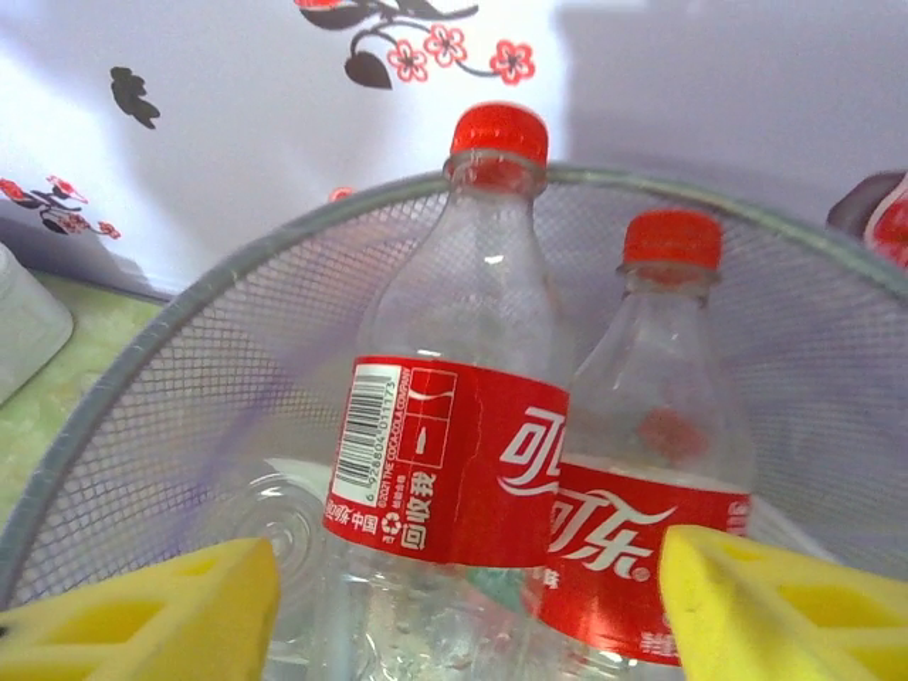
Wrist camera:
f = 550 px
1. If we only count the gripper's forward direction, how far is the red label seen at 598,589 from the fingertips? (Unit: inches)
1.3in
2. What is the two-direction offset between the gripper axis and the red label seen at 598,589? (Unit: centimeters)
right by 3.5cm / down by 4.7cm
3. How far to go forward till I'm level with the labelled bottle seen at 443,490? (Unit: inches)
1.2in
